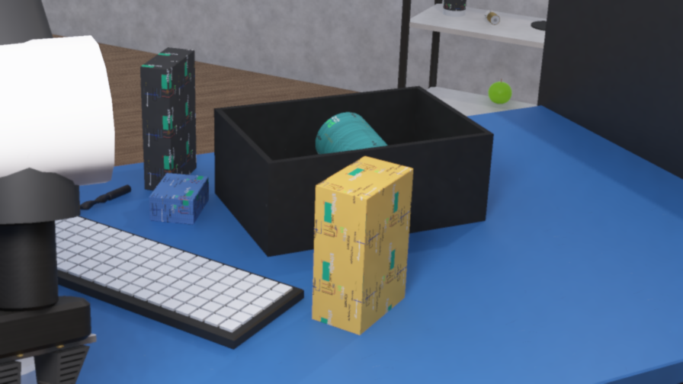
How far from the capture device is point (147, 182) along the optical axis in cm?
149.8

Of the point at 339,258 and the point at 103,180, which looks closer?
the point at 103,180

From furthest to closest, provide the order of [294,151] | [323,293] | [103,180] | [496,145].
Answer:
[496,145] > [294,151] > [323,293] > [103,180]

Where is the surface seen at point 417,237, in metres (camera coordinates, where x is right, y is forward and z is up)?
(0.094, 1.400, -0.056)

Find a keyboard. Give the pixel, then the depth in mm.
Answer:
(168,283), 1233 mm

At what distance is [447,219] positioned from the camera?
142.6 cm

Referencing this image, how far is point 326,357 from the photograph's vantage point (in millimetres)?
1136

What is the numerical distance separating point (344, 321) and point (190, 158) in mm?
460

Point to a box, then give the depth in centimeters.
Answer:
(168, 115), 145.2 centimeters

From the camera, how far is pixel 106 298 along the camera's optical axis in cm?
121.8

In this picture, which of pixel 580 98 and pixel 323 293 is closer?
pixel 323 293

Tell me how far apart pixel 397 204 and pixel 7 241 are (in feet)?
1.640

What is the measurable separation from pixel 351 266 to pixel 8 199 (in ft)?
1.538

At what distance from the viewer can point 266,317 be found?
3.878ft

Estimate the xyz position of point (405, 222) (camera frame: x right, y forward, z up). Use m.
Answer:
(0.068, 1.208, -0.033)

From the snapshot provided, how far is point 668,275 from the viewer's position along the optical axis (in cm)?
133.0

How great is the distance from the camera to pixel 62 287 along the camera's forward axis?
1.250 m

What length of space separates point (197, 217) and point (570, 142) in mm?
620

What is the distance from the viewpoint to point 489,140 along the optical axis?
1405mm
